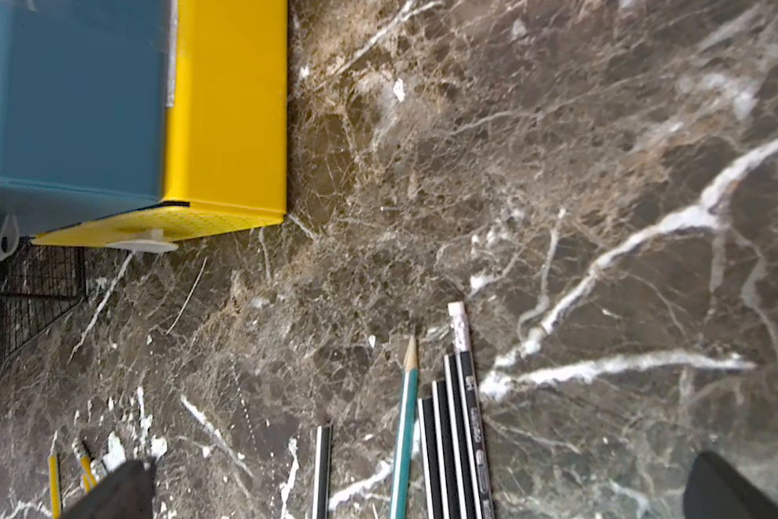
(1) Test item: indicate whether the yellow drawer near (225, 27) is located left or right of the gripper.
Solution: left
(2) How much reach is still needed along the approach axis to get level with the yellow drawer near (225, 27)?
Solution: 22.6 cm
